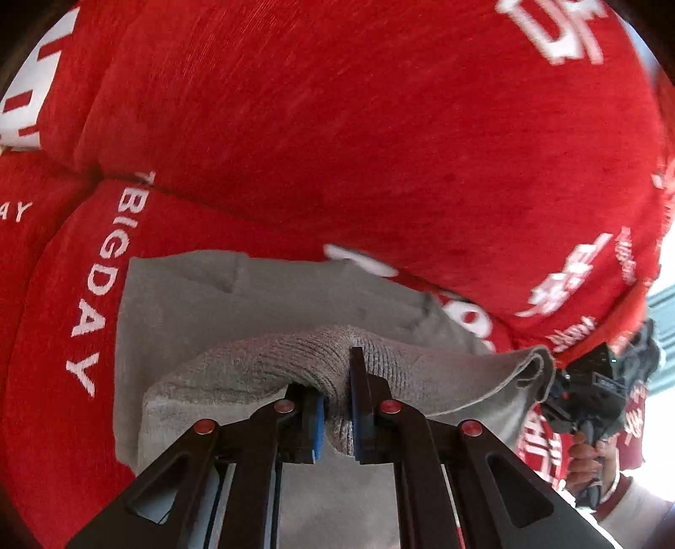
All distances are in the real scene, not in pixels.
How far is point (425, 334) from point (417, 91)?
0.813 feet

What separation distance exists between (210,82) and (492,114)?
0.717 ft

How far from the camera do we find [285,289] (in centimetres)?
22.1

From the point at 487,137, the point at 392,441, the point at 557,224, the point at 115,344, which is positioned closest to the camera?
the point at 392,441

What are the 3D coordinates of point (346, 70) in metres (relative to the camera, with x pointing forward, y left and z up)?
(0.134, -0.006, 0.148)

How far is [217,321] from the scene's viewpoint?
0.178 meters

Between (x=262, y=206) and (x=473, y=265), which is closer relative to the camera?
(x=262, y=206)

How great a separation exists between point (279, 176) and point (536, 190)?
0.255m

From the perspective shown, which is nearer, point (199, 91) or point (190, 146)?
point (199, 91)

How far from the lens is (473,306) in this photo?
0.371 m

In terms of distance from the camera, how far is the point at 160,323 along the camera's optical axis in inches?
6.07

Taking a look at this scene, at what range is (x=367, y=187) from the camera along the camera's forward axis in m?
0.217

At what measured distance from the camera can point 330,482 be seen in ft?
0.488

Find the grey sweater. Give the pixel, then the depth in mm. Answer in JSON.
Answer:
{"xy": [261, 304], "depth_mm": 204}

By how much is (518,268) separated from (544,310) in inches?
7.75

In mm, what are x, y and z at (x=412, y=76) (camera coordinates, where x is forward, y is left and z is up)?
(135, -54, 149)

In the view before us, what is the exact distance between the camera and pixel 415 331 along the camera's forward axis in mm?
282

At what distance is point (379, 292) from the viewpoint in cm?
28.1
